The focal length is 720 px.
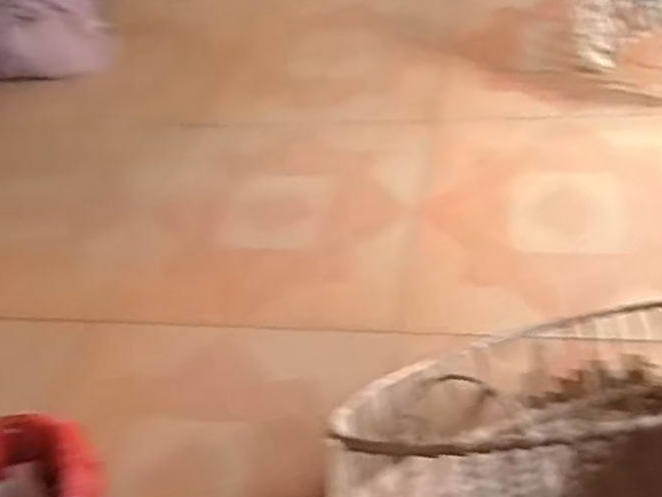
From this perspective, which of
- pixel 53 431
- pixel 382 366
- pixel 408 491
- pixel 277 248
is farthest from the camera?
pixel 277 248

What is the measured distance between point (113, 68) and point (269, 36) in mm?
416

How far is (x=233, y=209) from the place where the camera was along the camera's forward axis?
143.6cm

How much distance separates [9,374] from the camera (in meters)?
1.304

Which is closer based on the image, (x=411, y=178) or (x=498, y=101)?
(x=411, y=178)

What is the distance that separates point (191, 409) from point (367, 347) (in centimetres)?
30.8

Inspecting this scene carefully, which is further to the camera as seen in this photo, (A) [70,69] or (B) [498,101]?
(A) [70,69]

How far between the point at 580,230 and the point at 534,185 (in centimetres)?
12.6

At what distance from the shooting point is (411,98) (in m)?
1.753

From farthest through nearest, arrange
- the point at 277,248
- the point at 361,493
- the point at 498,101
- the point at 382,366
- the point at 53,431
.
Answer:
the point at 498,101
the point at 277,248
the point at 382,366
the point at 53,431
the point at 361,493

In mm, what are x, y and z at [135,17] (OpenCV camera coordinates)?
(-503, -601, 1926)

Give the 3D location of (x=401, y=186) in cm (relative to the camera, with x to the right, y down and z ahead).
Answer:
(13.8, -12.0, 137.7)

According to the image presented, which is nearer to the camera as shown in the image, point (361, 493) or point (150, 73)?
point (361, 493)

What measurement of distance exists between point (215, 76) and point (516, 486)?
4.382ft

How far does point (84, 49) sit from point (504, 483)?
5.205 feet

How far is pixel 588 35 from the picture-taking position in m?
1.540

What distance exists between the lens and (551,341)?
36.53 inches

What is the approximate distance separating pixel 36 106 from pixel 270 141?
79.7 cm

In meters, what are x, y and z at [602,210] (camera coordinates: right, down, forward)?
(0.522, -0.074, 1.337)

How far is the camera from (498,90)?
5.508 feet

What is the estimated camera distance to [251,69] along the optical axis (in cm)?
183.7

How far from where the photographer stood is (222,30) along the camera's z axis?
6.196 feet

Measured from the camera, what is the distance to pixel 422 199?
54.94 inches
